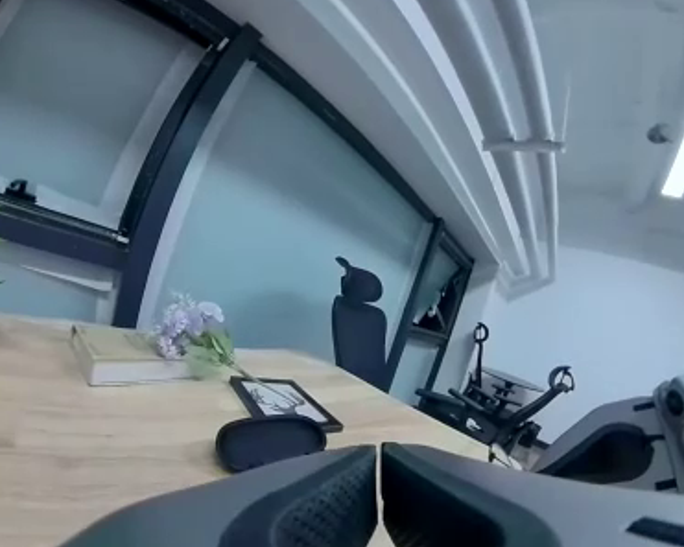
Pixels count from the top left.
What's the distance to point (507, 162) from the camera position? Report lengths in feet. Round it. Somewhere near 5 feet.
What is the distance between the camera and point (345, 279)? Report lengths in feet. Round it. Maybe 4 feet.
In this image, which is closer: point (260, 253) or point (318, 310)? Point (260, 253) sits closer.
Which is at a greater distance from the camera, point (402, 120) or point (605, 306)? Point (605, 306) is the farther one.
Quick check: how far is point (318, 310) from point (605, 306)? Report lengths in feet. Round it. About 11 feet, straight-line.
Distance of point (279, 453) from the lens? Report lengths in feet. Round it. About 1 foot from the camera.
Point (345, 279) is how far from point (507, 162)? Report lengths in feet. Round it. Around 4 feet.
